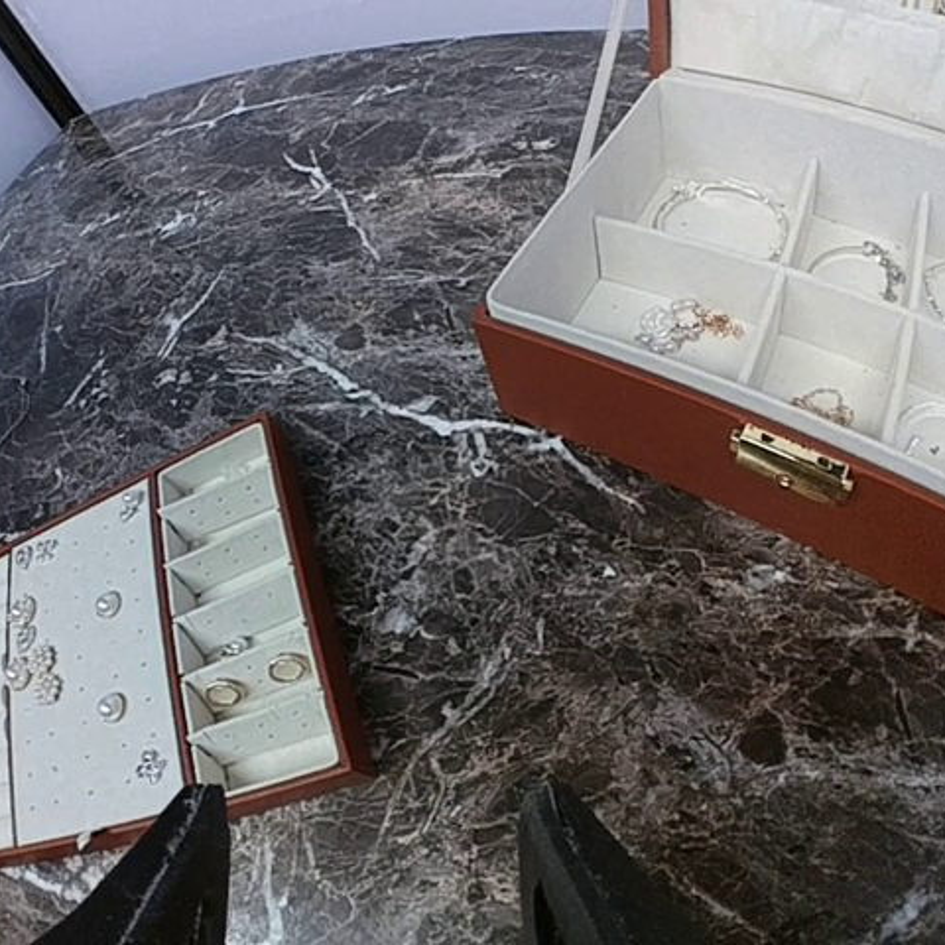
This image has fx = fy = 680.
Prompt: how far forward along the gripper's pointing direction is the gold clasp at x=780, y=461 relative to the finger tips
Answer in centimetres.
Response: 8.8

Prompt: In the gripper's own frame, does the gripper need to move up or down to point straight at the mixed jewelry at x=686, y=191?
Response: up

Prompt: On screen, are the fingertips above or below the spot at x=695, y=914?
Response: above

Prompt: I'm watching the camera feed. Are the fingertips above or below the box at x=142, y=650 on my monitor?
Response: below

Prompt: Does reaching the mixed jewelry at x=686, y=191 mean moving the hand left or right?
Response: right

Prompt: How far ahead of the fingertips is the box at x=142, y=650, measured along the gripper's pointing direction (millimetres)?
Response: 129

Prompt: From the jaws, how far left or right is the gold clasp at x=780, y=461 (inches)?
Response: 4.4 to the right

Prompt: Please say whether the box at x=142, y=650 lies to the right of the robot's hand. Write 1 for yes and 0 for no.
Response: 0

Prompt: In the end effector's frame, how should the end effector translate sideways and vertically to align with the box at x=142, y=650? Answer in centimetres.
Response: 8.9 to the left, then 7.9 down

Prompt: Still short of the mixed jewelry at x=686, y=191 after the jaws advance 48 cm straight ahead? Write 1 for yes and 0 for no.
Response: 0

